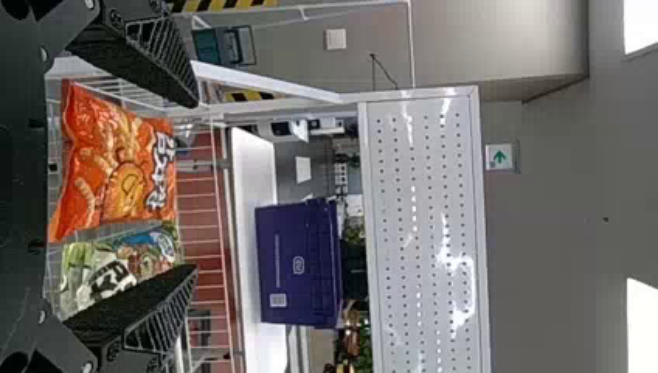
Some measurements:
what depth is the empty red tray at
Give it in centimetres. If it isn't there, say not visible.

not visible

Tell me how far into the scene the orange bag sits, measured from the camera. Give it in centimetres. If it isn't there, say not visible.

37 cm

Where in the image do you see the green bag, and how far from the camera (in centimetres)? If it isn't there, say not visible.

<117, 263>, 44 cm

